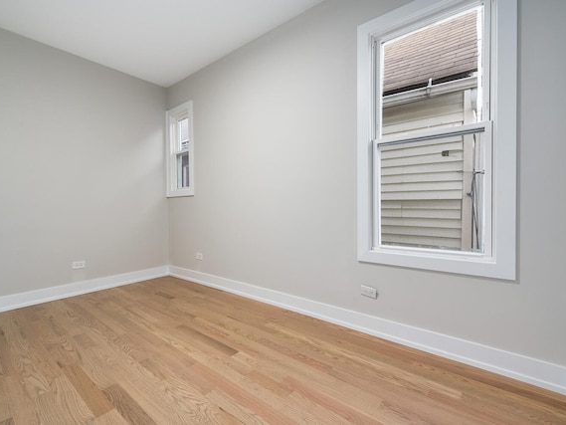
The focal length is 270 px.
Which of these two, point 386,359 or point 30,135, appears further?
point 30,135

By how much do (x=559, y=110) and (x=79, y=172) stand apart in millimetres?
4193

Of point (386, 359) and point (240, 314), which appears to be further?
point (240, 314)

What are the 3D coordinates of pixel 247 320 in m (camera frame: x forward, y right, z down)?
(2.31, -0.32, 0.95)

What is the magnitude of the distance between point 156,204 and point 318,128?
2692mm

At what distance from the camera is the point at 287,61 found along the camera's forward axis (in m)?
2.55

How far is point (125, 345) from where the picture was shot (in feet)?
6.09

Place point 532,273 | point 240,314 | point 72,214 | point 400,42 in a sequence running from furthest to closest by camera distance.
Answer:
point 72,214, point 240,314, point 400,42, point 532,273

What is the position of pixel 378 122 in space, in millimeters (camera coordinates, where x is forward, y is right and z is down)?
(2114, 744, -703)

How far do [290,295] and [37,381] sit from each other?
1.85 m

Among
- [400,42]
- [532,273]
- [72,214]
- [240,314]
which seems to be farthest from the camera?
[72,214]

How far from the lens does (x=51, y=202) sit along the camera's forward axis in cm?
283

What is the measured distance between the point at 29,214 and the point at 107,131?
128 centimetres

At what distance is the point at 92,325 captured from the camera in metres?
2.17

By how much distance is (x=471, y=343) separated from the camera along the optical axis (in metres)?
1.71

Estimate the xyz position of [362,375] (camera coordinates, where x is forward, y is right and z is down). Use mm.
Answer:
(1575, 463, 957)

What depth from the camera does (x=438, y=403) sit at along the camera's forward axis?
1.36 metres

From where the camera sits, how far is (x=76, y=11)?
234 cm

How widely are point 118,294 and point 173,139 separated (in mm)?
2233

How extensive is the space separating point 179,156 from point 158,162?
0.31 metres

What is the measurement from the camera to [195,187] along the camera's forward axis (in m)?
3.51

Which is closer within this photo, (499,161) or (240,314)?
(499,161)

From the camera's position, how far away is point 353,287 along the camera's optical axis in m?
2.17
